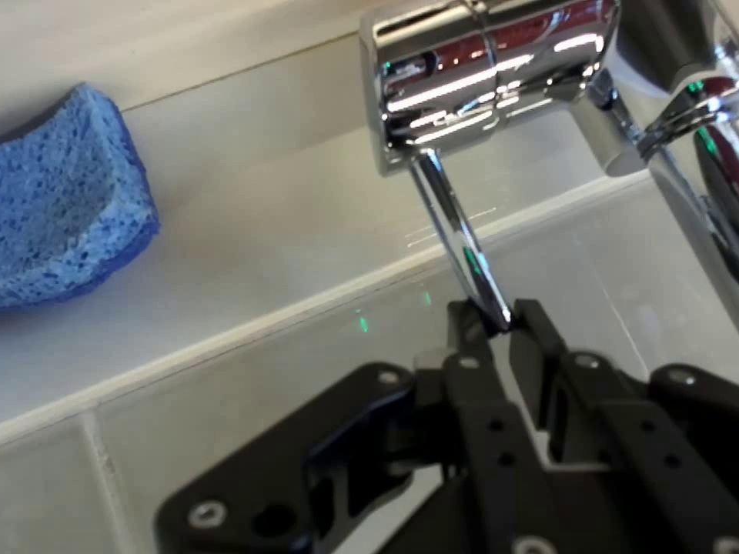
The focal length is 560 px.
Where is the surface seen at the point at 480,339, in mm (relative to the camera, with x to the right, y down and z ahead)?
(28, 16, 138)

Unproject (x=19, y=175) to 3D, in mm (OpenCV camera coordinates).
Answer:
(-120, -35, 199)

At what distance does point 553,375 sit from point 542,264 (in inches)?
4.28

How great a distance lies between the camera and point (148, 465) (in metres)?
0.20

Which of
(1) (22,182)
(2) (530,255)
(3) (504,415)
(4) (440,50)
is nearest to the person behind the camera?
(3) (504,415)

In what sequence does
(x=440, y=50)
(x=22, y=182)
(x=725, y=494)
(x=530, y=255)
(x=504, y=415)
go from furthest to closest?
(x=530, y=255)
(x=22, y=182)
(x=440, y=50)
(x=504, y=415)
(x=725, y=494)

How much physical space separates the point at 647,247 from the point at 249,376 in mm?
170

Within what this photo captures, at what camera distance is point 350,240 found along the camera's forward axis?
0.733ft

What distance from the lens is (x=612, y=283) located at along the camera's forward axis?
0.749 feet

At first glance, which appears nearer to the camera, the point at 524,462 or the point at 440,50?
the point at 524,462

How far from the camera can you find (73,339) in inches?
8.16

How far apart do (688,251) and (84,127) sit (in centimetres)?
23.9

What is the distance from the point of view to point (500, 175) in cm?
22.8

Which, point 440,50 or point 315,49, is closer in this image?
point 440,50

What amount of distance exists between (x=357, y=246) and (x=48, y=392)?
122 millimetres

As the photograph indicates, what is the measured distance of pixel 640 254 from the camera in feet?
0.76

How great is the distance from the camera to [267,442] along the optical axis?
0.324 feet

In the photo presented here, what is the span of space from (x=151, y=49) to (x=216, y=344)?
0.355 feet

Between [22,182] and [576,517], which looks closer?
[576,517]

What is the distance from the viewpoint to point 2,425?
201mm

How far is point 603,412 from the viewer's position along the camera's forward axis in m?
0.10

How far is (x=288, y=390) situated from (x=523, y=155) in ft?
0.44

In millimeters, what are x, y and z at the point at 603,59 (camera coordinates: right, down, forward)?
(70, -65, 167)
